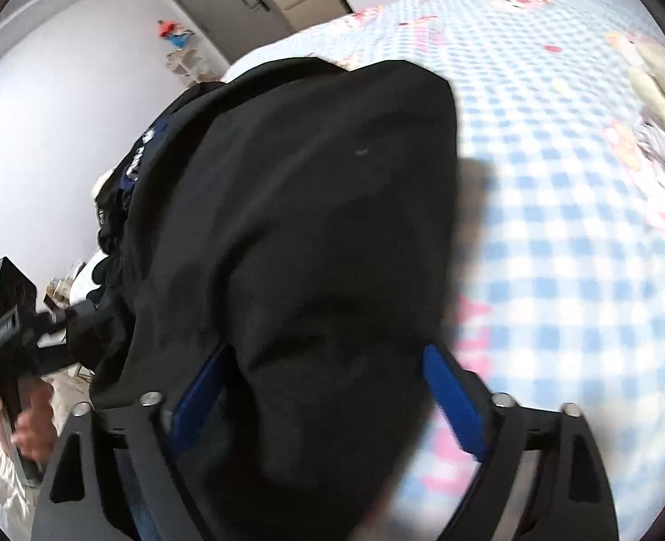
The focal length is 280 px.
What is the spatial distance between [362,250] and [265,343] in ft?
0.175

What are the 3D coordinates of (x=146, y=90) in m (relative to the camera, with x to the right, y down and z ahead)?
(-1.675, -1.646, 1.669)

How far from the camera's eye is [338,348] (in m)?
0.102

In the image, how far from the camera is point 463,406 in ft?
0.243

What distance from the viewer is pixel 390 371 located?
10.4 centimetres

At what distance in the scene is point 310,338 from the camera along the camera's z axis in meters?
0.102

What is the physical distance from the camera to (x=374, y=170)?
4.67 inches

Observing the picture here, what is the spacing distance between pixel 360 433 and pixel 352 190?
10.1cm

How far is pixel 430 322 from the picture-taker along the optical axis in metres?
0.115

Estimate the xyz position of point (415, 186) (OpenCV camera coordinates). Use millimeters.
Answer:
(40, -40, 122)

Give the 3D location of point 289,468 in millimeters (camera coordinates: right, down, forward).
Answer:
(-16, 76, 85)

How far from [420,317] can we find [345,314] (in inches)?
1.33

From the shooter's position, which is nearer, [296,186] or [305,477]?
[305,477]

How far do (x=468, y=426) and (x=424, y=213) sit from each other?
0.302ft

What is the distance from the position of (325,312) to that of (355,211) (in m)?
0.044

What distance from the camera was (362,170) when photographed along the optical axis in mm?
118

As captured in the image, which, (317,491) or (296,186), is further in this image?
(296,186)

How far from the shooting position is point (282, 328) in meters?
0.102

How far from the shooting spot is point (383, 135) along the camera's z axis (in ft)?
0.405

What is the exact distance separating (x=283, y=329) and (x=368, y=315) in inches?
1.32
